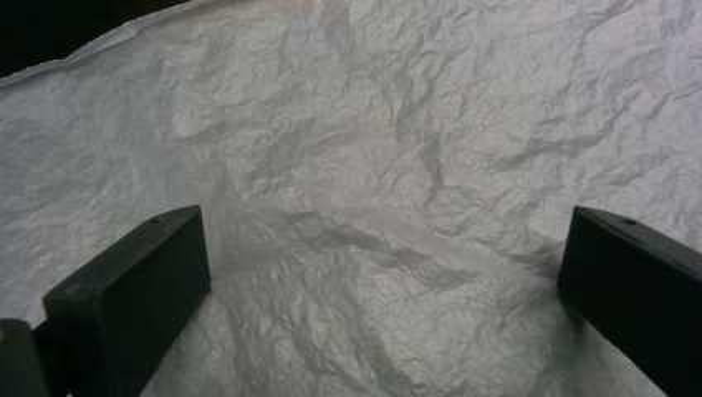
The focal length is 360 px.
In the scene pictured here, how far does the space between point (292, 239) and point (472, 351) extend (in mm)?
74

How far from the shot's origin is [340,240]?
0.136 meters

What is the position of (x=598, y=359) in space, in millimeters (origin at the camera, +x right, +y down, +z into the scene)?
(75, 48, 107)

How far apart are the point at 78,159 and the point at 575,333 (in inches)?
7.94

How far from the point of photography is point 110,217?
14.0 centimetres

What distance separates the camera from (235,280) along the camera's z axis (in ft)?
0.427

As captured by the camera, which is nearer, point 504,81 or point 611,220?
point 611,220

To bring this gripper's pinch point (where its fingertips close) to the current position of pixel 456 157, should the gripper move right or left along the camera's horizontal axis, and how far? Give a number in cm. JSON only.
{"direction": "right", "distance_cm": 3.5}

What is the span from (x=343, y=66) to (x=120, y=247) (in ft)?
0.427

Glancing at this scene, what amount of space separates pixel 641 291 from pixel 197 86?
0.176 meters

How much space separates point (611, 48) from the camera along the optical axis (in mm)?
168

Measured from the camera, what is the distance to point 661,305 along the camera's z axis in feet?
0.230

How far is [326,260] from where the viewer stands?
0.133 meters

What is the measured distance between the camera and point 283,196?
0.465 feet

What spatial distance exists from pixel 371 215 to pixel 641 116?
0.123 m

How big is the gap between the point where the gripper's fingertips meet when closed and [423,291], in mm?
33

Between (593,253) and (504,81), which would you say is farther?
(504,81)

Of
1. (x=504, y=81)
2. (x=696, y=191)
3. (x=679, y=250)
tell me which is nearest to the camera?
(x=679, y=250)

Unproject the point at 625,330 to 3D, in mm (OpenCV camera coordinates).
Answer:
(61, 29, 78)

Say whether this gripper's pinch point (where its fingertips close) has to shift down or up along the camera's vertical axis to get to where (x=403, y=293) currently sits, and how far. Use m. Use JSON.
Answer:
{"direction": "down", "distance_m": 0.025}

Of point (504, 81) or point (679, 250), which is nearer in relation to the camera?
point (679, 250)

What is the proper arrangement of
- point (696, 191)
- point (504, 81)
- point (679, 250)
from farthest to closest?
point (504, 81)
point (696, 191)
point (679, 250)

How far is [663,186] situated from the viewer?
13.6 cm

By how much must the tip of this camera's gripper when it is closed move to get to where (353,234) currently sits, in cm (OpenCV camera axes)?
(-0.8, 0.5, 2.4)

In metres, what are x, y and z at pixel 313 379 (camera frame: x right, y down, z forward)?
(-0.011, 0.058, 0.115)

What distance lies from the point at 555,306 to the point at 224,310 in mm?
113

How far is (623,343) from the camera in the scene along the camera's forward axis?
0.260ft
